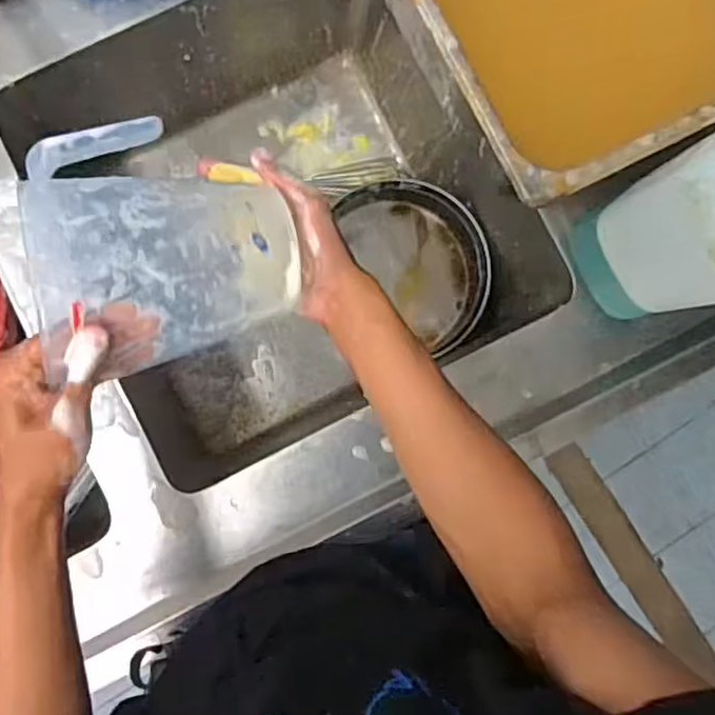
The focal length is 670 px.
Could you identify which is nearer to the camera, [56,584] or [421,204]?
[56,584]

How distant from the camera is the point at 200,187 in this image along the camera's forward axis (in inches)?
17.69

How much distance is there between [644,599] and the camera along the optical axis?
147.2 cm

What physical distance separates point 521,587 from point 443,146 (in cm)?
59.6

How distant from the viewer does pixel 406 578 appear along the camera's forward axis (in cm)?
51.9

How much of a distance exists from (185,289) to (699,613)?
4.796 ft

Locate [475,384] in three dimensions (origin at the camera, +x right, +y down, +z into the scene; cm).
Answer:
(11.0, 2.5, 66.5)

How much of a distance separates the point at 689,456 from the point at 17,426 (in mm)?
1431

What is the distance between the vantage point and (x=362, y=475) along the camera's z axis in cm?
66.1

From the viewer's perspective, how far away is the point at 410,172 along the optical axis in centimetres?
93.0

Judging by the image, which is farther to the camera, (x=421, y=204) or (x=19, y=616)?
(x=421, y=204)

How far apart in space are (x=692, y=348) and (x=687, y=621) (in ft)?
3.393

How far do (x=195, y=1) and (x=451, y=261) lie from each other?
17.79 inches

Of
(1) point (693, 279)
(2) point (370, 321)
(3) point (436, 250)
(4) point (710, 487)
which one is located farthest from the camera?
(4) point (710, 487)

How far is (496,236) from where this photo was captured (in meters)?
0.817

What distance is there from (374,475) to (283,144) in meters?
0.528

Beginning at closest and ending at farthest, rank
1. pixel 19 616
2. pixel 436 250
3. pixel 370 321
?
pixel 19 616, pixel 370 321, pixel 436 250

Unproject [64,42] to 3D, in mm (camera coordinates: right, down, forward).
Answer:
(-297, -319, 639)

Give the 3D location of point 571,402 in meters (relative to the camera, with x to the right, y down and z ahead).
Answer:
(0.203, 0.042, 0.673)

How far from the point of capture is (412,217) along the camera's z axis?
2.999ft

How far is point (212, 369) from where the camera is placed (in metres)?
0.925

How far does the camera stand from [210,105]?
910 millimetres

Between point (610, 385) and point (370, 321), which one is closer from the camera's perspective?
point (370, 321)
